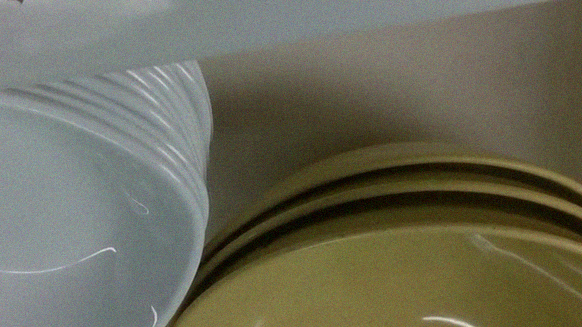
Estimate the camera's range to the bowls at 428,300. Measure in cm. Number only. 38.3
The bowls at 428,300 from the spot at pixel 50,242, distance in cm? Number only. 20.7
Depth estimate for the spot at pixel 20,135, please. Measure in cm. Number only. 22.7
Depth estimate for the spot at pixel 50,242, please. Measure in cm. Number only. 26.0
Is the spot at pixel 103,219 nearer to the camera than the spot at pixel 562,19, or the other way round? spot at pixel 103,219
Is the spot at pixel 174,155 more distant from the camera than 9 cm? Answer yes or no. yes
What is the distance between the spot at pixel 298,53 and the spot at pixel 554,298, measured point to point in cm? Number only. 17.2
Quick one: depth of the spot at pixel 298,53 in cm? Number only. 32.0
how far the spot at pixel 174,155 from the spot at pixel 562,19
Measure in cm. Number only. 20.4
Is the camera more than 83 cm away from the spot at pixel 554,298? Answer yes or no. no
